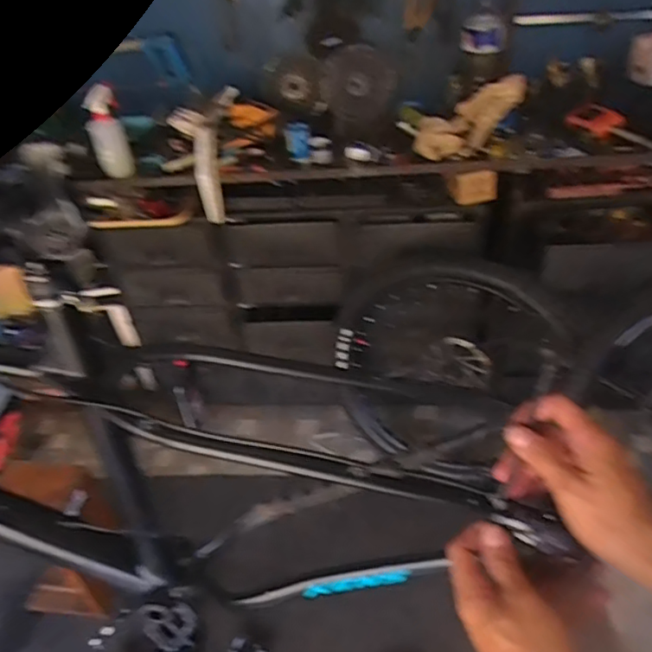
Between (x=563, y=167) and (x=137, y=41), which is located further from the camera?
(x=137, y=41)

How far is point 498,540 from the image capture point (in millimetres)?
470

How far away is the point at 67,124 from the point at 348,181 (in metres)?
0.810

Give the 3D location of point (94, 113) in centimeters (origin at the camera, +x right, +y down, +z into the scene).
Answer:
(-57.3, -52.6, 143.7)

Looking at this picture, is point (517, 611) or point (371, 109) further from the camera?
point (371, 109)

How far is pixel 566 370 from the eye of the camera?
150.5 centimetres

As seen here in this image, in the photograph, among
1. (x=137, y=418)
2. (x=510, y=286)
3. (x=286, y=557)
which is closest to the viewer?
(x=137, y=418)

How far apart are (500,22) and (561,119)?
0.292m

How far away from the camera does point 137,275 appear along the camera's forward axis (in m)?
1.659

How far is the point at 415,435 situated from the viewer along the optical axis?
1.747m

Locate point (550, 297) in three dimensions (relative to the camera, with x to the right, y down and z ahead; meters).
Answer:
(0.546, -0.068, 1.412)

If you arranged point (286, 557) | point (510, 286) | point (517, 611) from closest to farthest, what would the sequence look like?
point (517, 611)
point (510, 286)
point (286, 557)

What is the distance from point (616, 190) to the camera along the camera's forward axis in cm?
145.0

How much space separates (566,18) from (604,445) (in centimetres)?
140.0

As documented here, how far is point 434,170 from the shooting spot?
4.730ft

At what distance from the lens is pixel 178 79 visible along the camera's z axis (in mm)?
1671

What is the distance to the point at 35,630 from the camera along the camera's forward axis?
1.518 metres

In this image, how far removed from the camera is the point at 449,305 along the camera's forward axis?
1609 mm

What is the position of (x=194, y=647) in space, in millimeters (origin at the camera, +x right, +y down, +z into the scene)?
(-318, 779, 1407)

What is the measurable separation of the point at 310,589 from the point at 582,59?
146.0 centimetres

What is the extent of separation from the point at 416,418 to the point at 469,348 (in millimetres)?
279

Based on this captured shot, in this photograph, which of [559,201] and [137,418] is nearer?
[137,418]

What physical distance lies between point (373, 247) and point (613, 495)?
123.6 centimetres
